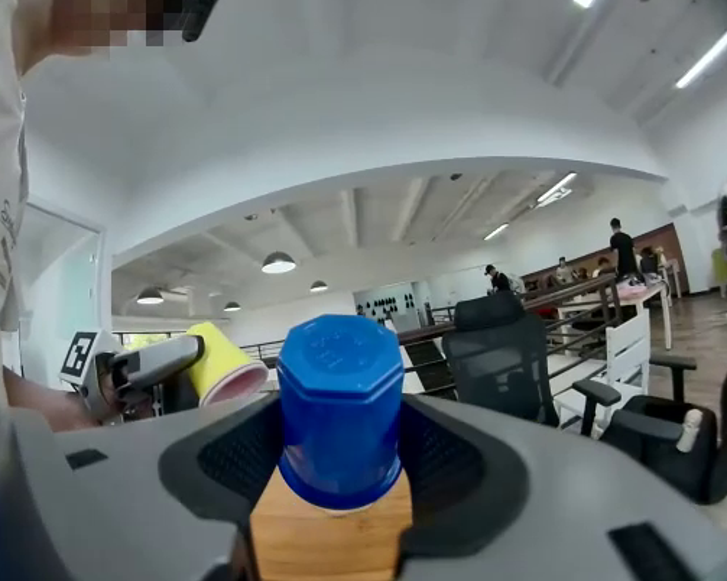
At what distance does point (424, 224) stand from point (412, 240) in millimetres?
1085

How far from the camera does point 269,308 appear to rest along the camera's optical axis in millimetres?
6867

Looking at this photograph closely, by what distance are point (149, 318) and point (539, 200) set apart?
984.3cm

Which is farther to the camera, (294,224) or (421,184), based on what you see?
(294,224)

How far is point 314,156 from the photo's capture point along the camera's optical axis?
1487 mm

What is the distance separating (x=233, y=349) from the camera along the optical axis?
0.188 meters

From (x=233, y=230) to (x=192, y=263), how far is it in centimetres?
169.0

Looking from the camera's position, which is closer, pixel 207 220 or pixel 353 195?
pixel 207 220

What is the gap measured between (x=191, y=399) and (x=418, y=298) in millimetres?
8136

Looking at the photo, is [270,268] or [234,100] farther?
[270,268]

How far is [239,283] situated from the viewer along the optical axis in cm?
653.9

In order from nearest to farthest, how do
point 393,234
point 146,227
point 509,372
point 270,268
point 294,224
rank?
1. point 509,372
2. point 146,227
3. point 270,268
4. point 294,224
5. point 393,234

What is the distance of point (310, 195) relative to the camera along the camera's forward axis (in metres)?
1.601

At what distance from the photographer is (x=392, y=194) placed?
4.556 meters

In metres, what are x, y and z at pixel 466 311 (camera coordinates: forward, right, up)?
(1.109, 0.546, -0.111)

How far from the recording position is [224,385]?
0.167 meters

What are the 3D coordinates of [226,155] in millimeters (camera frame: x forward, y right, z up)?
(1521, -1190, 1204)

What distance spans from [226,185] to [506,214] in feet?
22.080

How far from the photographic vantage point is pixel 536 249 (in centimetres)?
528.8

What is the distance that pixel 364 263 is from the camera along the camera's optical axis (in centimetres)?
727.5

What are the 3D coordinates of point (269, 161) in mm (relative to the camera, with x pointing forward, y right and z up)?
(1491, -734, 1039)

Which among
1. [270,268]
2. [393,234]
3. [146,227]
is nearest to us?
[146,227]

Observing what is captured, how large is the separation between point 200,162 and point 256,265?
15.821ft
